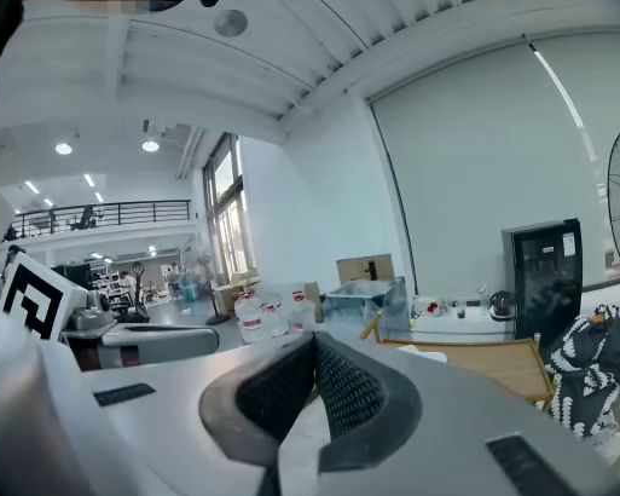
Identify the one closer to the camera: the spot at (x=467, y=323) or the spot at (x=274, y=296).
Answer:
the spot at (x=467, y=323)
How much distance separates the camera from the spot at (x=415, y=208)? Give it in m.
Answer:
about 1.48 m
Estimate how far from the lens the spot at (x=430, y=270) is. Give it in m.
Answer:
about 1.44 m
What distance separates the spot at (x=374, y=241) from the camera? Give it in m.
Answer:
about 1.59 m
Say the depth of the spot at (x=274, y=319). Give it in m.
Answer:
about 1.63 m
